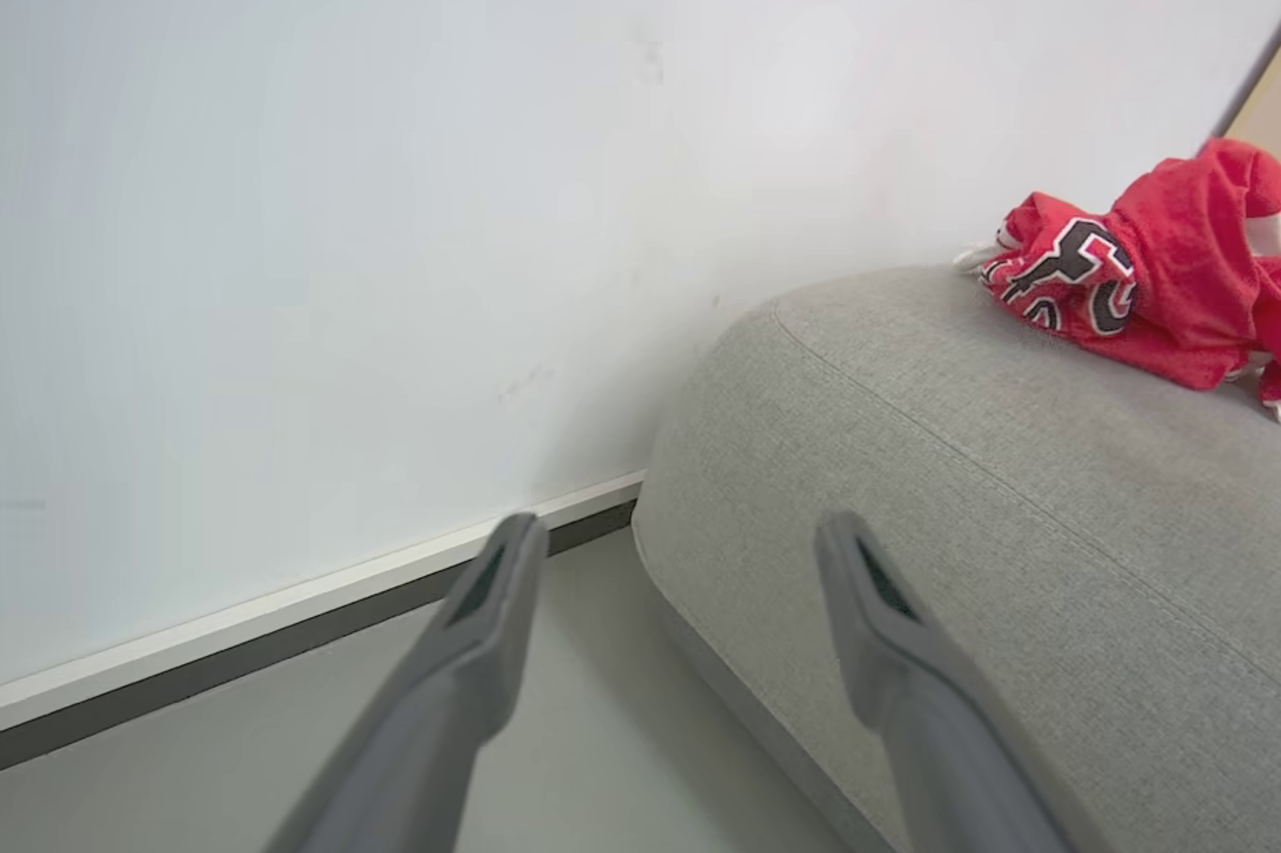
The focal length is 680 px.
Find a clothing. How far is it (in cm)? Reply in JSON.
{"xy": [1158, 279], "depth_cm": 36.3}
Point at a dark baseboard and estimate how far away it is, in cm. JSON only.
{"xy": [197, 674], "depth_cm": 47.0}
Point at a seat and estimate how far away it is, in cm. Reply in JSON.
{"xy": [1091, 572], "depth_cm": 31.3}
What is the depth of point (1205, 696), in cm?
28.3
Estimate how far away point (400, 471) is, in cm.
48.9
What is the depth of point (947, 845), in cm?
6.2
